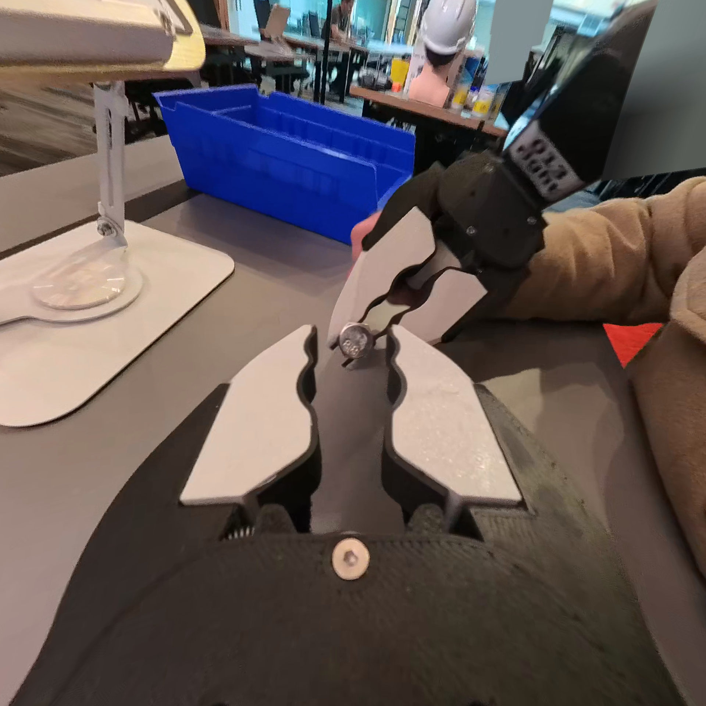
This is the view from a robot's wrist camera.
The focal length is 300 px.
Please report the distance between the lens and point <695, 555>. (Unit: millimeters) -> Around 190 mm.
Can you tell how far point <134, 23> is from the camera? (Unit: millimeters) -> Somewhere near 172 mm.
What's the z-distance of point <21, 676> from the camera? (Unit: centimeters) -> 12.0 cm or so.
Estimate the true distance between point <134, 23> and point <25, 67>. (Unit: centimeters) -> Estimated: 6.6 cm.
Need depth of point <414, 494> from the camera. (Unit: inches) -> I'd estimate 2.7 in.
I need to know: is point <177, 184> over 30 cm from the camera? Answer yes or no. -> yes
